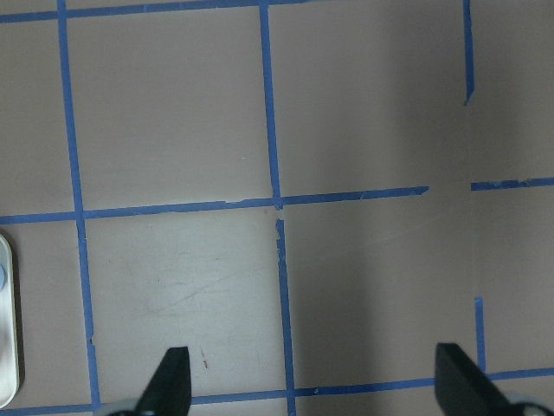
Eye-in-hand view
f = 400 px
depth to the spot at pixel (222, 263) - 49.2 centimetres
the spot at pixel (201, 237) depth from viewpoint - 49.0 centimetres
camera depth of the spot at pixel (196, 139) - 48.5 centimetres
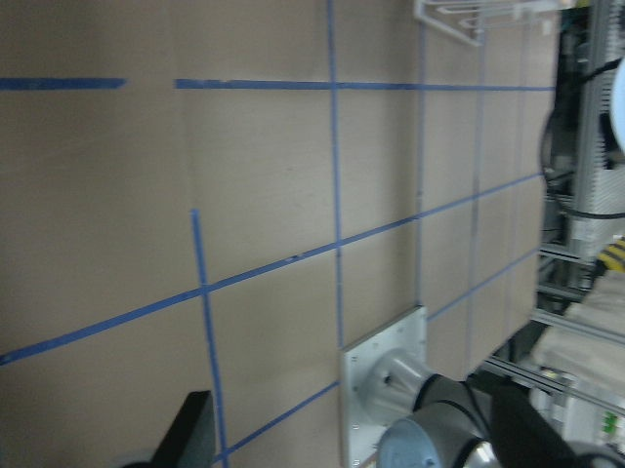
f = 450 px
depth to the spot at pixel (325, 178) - 72.8 centimetres
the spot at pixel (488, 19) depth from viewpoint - 88.9 centimetres
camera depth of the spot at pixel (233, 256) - 62.0 centimetres
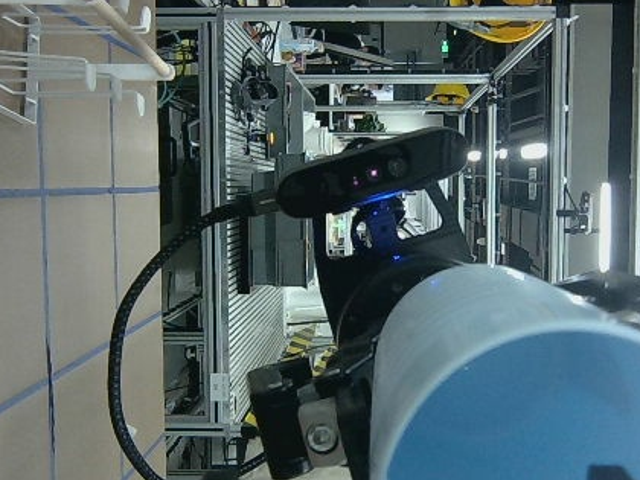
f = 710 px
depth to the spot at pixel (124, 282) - 119.9 centimetres
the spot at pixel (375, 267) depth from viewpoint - 30.1 centimetres
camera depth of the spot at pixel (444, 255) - 29.3 centimetres
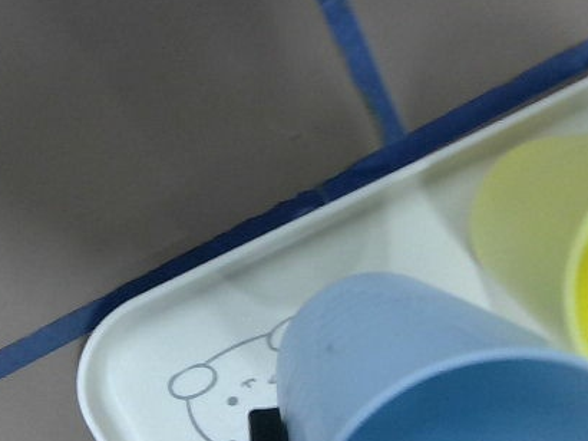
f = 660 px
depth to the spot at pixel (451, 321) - 17.3 centimetres
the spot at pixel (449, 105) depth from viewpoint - 24.4 centimetres
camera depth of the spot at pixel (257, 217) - 24.0 centimetres
